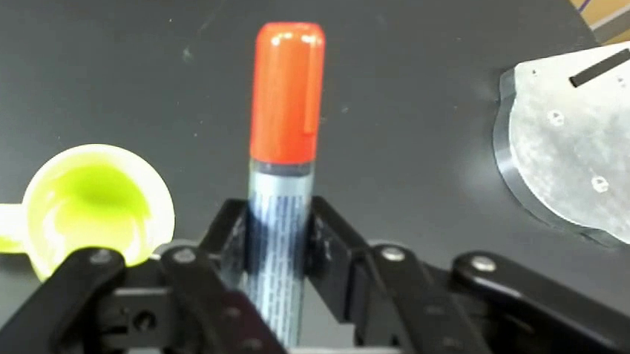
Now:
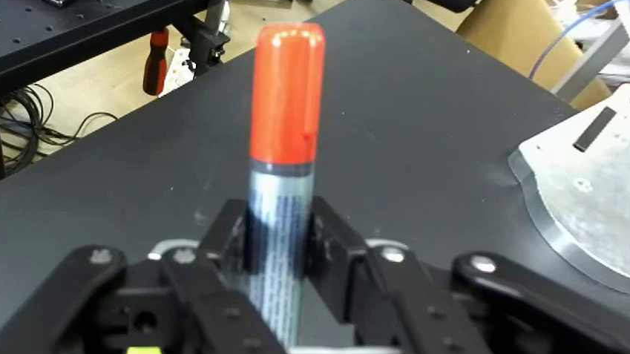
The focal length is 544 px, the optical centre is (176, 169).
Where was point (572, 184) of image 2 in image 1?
[546, 114]
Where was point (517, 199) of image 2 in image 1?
[490, 115]
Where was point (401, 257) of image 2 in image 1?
on the gripper
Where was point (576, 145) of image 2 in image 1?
[572, 78]
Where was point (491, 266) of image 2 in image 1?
on the gripper
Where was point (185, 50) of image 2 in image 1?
out of view
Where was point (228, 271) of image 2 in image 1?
on the gripper
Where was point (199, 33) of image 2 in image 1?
out of view
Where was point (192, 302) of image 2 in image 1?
on the gripper
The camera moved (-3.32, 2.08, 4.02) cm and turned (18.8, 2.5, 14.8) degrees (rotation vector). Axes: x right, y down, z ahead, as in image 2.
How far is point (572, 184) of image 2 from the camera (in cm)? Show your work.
Same point in image 1: (546, 114)
Lens distortion: small
Without the rotation = (546, 114) rotated by (-18.8, -2.5, -14.8) degrees = (507, 204)
Disparity in x = 507 - 572 = -65 px
Pixels from centre = 507 - 176 = 331 px
Depth = (focal length * move right - pixels from centre * move ahead) / disparity = (544 * (-3.32) - 331 * 4.02) / (-65) = (-1806.08 - 1330.62) / (-65) = -3136.7 / (-65) = 48.3 cm
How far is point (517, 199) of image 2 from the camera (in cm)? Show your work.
Same point in image 1: (490, 115)
Lens distortion: small
Without the rotation = (490, 115) rotated by (-18.8, -2.5, -14.8) degrees = (458, 218)
Disparity in x = 458 - 517 = -59 px
Pixels from centre = 458 - 176 = 282 px
Depth = (focal length * move right - pixels from centre * move ahead) / disparity = (544 * (-3.32) - 282 * 4.02) / (-59) = (-1806.08 - 1133.64) / (-59) = -2939.72 / (-59) = 49.8 cm
